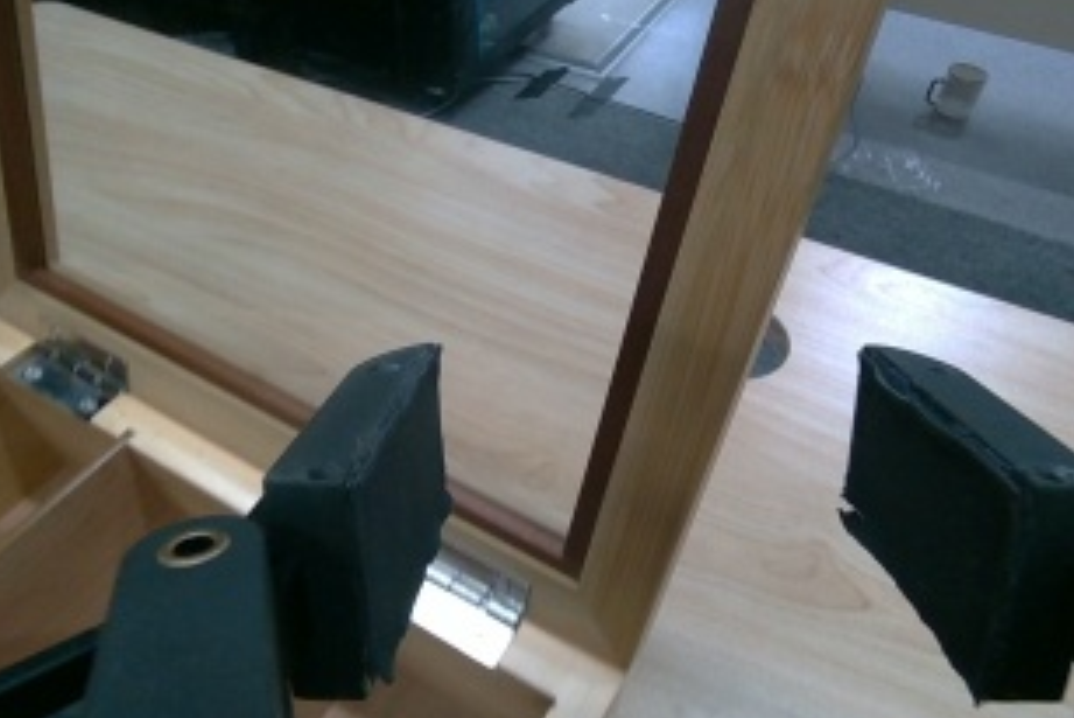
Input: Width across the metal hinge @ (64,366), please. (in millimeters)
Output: Maybe 18 mm.
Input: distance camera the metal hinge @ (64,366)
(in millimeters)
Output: Estimated at 226 mm.
